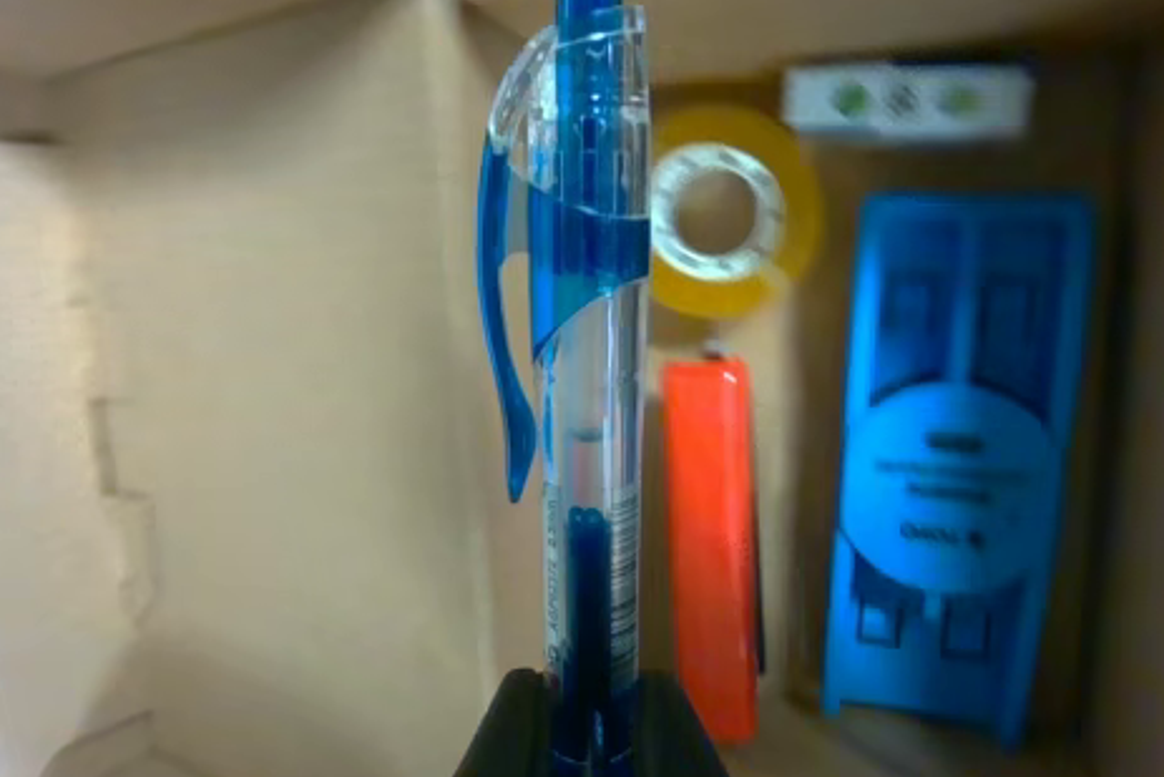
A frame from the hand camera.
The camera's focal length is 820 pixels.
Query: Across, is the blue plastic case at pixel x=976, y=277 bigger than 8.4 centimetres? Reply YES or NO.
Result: NO
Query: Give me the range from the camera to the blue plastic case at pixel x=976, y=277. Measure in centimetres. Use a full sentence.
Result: Seen from the camera, the blue plastic case at pixel x=976, y=277 lies at a depth of 19.7 centimetres.
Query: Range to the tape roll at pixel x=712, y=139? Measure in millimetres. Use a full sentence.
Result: Measured from the camera, the tape roll at pixel x=712, y=139 is 208 millimetres away.
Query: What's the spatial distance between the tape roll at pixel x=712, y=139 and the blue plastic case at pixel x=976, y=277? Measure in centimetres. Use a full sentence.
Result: distance from the tape roll at pixel x=712, y=139 to the blue plastic case at pixel x=976, y=277 is roughly 7.3 centimetres
